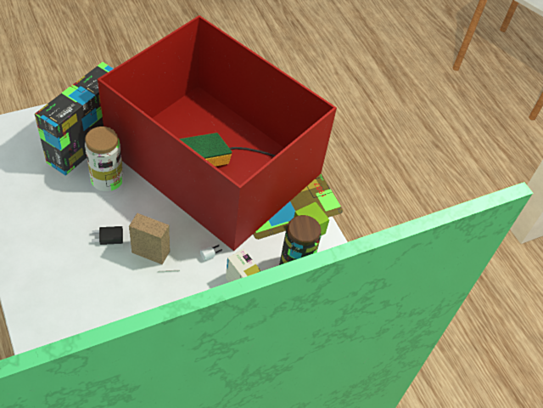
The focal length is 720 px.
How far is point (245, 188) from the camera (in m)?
1.366
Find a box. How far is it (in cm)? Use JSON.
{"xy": [70, 121], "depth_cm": 150.5}
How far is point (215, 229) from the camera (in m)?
1.517
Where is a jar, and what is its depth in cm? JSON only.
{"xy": [104, 158], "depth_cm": 148.8}
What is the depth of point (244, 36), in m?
3.031
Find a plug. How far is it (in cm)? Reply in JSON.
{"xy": [209, 252], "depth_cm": 148.8}
